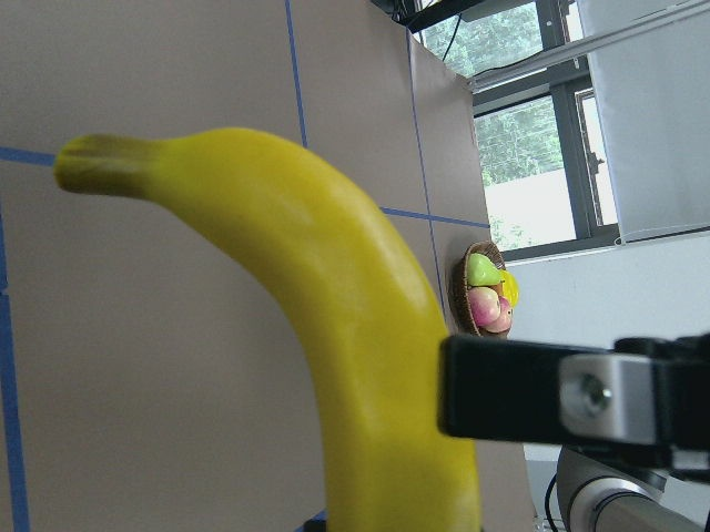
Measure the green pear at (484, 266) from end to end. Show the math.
Actual span ≈ 6.4 cm
Opposite edges: (484, 255), (484, 285)
Span in the image = 285 - 255 = 30 px
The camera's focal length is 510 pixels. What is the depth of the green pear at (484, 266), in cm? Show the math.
Distance from the camera = focal length · actual span / span in the image = 510 · 6.4 / 30 = 108.8 cm
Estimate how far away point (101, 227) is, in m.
0.436
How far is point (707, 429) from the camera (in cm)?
9.4
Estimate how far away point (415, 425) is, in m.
0.134
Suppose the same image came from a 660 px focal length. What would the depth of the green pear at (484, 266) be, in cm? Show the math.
Distance from the camera = focal length · actual span / span in the image = 660 · 6.4 / 30 = 140.8 cm
